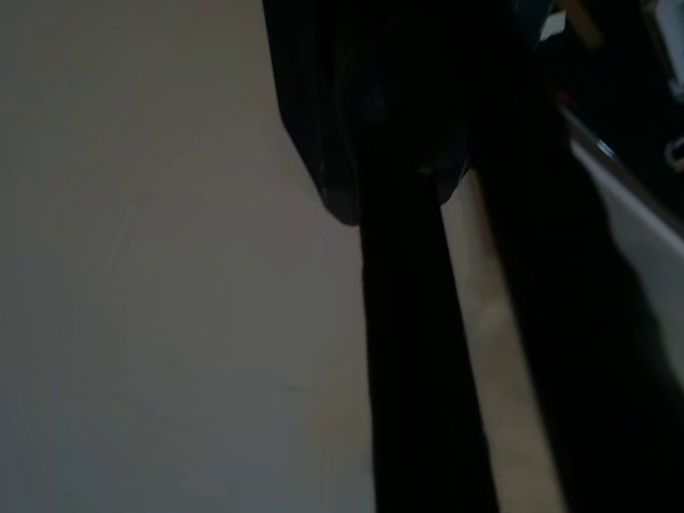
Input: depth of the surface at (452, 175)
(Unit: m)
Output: ~0.072 m.
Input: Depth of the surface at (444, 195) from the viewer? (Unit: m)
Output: ~0.070 m.
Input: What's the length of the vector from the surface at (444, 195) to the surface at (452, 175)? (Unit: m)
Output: ~0.004 m.
